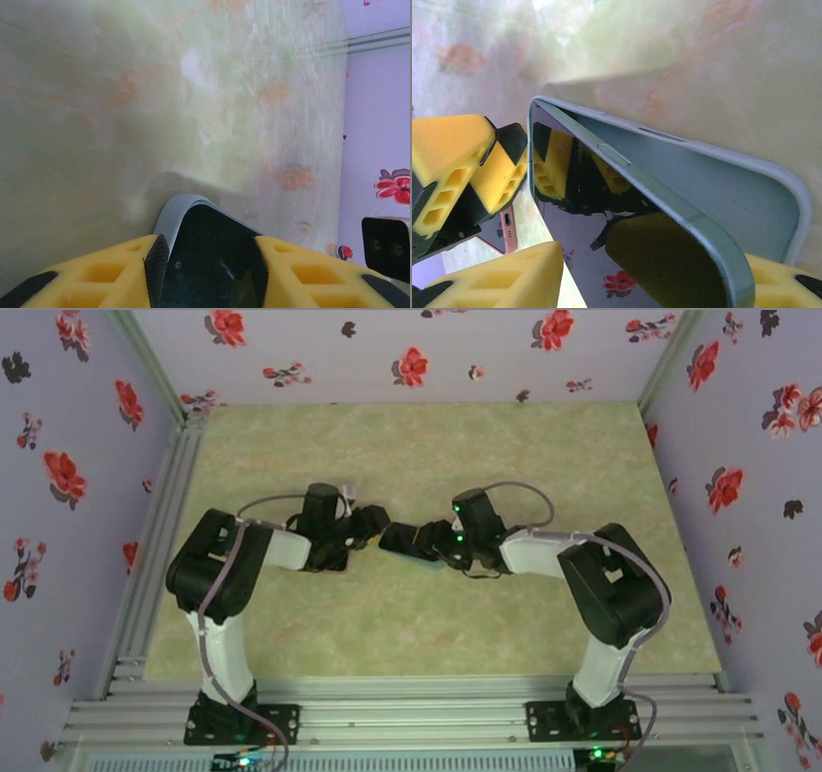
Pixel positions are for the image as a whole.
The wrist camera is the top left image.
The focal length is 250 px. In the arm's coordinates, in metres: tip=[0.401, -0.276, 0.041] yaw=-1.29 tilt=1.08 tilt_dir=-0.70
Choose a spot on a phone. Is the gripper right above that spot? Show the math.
Phone: pixel (211, 257)
Spot straight below the gripper: (179, 226)
Error right in the image ≈ 0.016 m
Error up in the image ≈ -0.017 m
Image right, in the arm's axes = (cos(yaw), sin(yaw)) = (cos(-1.29), sin(-1.29)) = (0.277, -0.961)
Image up, in the arm's axes = (-sin(yaw), cos(yaw)) = (0.961, 0.277)
Move = error right × image right + error up × image up = 0.016 × (0.277, -0.961) + (-0.017) × (0.961, 0.277) = (-0.012, -0.020) m
Goal = tip + move = (0.401, -0.276) + (-0.012, -0.020) = (0.389, -0.296) m
Length of the move = √((-0.012)² + (-0.020)²) = 0.023 m
Lined up (within 0.02 m)? 0.023 ≥ 0.02, so no
